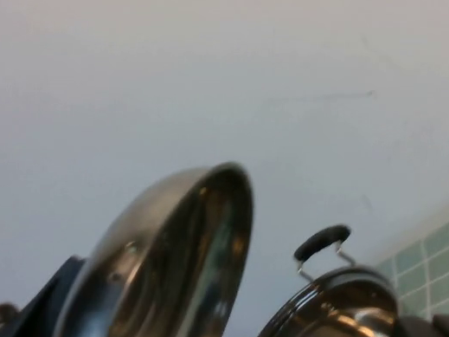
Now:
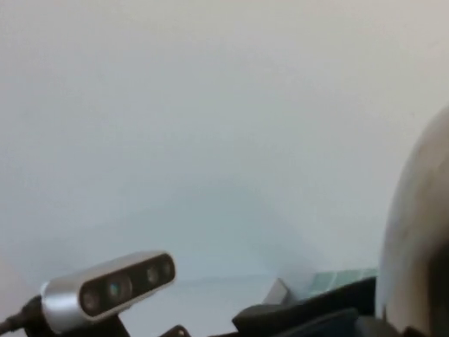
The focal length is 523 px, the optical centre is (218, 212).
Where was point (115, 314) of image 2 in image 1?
moved
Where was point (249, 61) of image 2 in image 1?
[135, 185]
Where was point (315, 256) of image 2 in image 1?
[248, 333]
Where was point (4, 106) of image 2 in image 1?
out of view
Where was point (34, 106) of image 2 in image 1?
out of view
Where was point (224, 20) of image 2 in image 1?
[106, 161]
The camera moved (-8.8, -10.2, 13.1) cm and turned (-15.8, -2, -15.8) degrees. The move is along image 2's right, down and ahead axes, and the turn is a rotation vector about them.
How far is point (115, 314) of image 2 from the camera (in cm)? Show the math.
Match in image 1: it moved, so can't triangulate
Depth by eye ≈ 27.1 cm
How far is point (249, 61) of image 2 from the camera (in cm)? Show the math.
Match in image 1: (135, 185)
Lens distortion: small
With the camera's turn undone = (135, 185) rotated by (15.8, 2, 15.8) degrees = (181, 16)
Disparity in x = 181 - 249 = -68 px
Pixels from centre = 181 - 218 = -37 px
Depth = (focal length × move right - pixels from centre × move ahead) / disparity = (523 × (-8.8) - (-37) × 13.1) / (-68) = (-4602.4 - (-484.7)) / (-68) = -4117.7 / (-68) = 60.6 cm
